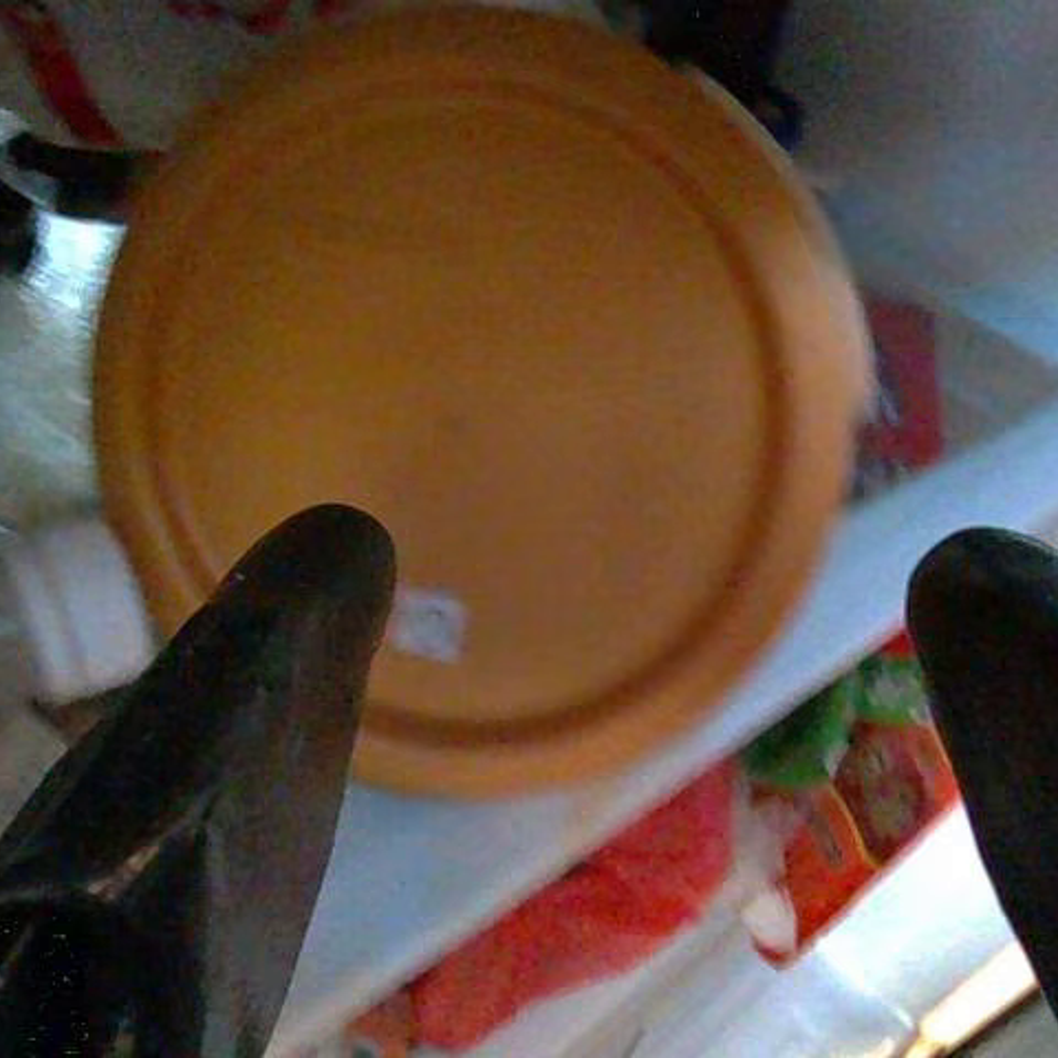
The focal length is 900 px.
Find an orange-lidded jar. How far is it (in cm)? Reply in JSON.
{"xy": [472, 375], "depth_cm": 14.2}
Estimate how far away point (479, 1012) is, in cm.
31.7
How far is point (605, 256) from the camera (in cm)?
13.8
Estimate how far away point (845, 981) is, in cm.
66.9
